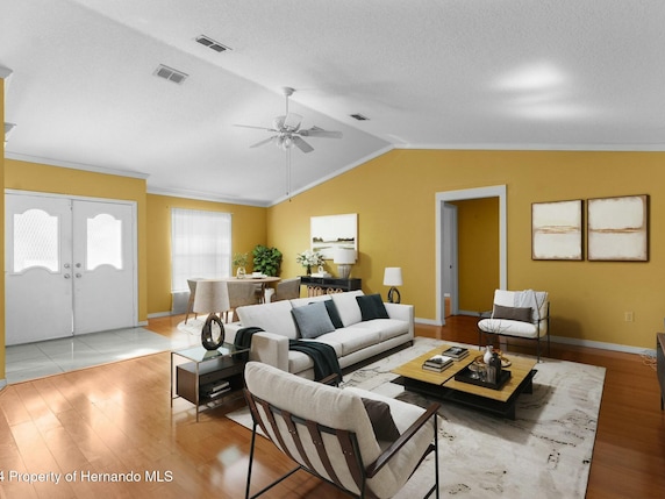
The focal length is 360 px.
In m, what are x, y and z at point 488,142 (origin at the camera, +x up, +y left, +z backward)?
(1.70, -2.49, -5.80)

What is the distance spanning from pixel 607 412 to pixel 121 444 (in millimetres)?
3905

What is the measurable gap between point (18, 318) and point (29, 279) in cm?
57

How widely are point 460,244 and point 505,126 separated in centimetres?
358

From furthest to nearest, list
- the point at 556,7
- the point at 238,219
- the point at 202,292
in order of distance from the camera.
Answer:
the point at 238,219 → the point at 202,292 → the point at 556,7

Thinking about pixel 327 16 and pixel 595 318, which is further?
pixel 595 318

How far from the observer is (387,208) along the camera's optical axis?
286 inches

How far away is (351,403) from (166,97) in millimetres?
4346

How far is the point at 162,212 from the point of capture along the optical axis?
7675mm

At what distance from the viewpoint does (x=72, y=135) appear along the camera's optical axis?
5007 mm

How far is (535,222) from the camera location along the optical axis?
18.2ft

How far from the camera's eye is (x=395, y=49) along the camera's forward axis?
2.93 metres

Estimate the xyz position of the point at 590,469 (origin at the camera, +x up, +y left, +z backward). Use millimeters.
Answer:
(-1400, -1641, -2319)

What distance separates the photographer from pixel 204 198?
8400 millimetres

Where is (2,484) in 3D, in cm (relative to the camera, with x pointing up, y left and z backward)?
(-143, 200, -222)

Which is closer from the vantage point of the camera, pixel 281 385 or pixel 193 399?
pixel 281 385

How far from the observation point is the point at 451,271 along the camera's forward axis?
7719mm

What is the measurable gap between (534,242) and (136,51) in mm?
5675

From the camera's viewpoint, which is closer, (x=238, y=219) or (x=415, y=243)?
(x=415, y=243)

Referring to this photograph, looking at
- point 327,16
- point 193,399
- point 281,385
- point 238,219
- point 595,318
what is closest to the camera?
point 281,385

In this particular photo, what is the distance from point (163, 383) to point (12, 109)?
366 cm

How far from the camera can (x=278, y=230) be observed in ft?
31.3

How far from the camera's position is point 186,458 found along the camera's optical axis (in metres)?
2.48
